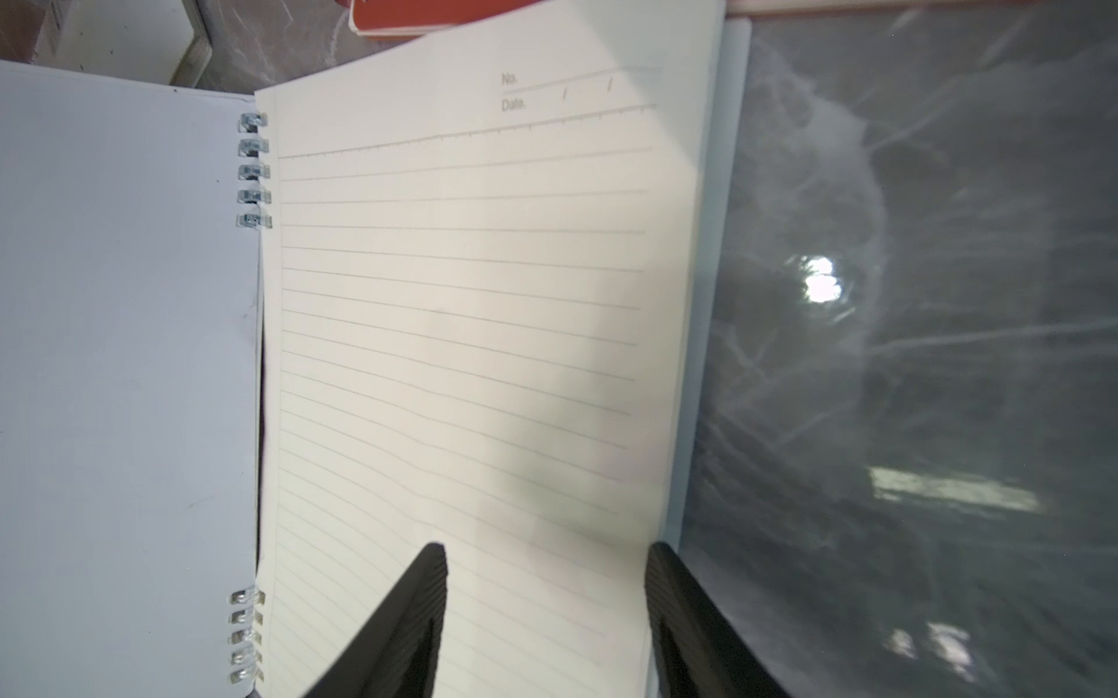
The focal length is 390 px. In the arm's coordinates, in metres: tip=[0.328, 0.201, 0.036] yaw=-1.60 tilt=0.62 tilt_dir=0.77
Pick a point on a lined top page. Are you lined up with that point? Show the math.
Lined top page: pixel (460, 333)
Going straight down, the gripper lands at: (590, 519)
Error right in the picture ≈ -0.046 m
Error up in the picture ≈ 0.052 m
Picture right, in the arm's axes = (cos(yaw), sin(yaw)) = (cos(-1.60), sin(-1.60)) = (-0.029, -1.000)
Picture up, in the arm's axes = (-sin(yaw), cos(yaw)) = (1.000, -0.029)
Move = error right × picture right + error up × picture up = -0.046 × (-0.029, -1.000) + 0.052 × (1.000, -0.029) = (0.053, 0.044) m
Target = tip + move = (0.328, 0.201) + (0.053, 0.044) = (0.381, 0.245) m
Distance to move = √(0.053² + 0.044²) = 0.069 m
Lined up (within 0.02 m)? 0.069 ≥ 0.02, so no
